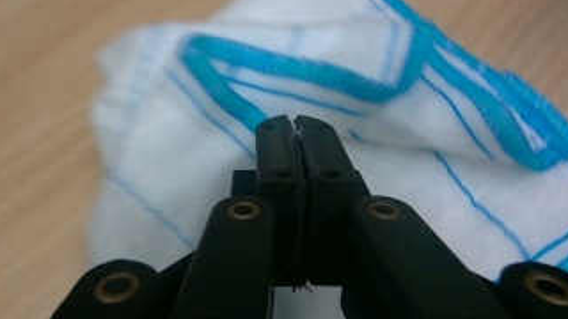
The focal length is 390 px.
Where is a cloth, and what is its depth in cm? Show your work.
Location: (320, 48)
Edges: (96, 104), (561, 116)
Apparent size = √((561 - 96)² + (116 - 104)²) = 465 px
Actual size ≈ 19.0 cm
Depth = focal length · actual size / apparent size = 390 · 19.0 / 465 = 15.9 cm
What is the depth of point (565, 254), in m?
0.119
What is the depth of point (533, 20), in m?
0.167
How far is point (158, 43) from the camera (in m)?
0.183
